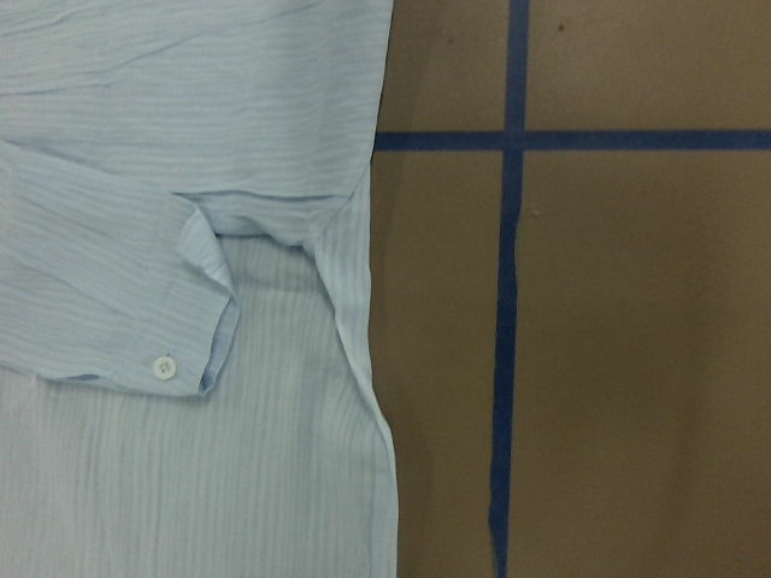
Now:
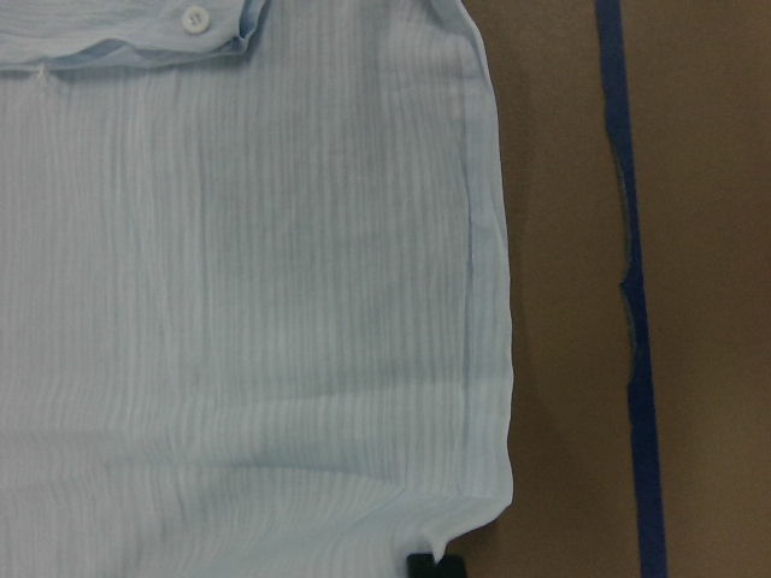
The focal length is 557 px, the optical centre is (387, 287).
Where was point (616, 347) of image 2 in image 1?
out of view
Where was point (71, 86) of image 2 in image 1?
[58, 390]
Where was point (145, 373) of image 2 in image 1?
out of view
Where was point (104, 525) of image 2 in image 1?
out of view
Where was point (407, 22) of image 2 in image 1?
[338, 404]
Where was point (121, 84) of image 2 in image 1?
[99, 400]
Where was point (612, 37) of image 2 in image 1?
[503, 448]
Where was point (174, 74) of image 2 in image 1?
[144, 399]
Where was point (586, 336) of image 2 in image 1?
out of view
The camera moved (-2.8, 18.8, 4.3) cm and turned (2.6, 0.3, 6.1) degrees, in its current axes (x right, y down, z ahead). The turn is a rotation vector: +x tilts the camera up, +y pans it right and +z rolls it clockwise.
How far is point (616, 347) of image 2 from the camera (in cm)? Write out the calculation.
In image 1: out of view, so can't triangulate
Depth ≈ 22.1 cm
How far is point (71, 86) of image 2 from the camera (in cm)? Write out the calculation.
In image 1: (58, 390)
Lens distortion: small
With the camera's turn undone = (58, 390) rotated by (-2.6, -0.3, -6.1) degrees = (65, 452)
Disparity in y = 452 − 86 = 366 px
Pixels from centre = 452 − 287 = 165 px
Depth = (focal length × move down − pixels from centre × move ahead) ÷ disparity = (557 × 18.8 − 165 × 4.3) ÷ 366 = (10471.6 − 709.5) ÷ 366 = 9762.1 ÷ 366 = 26.7 cm
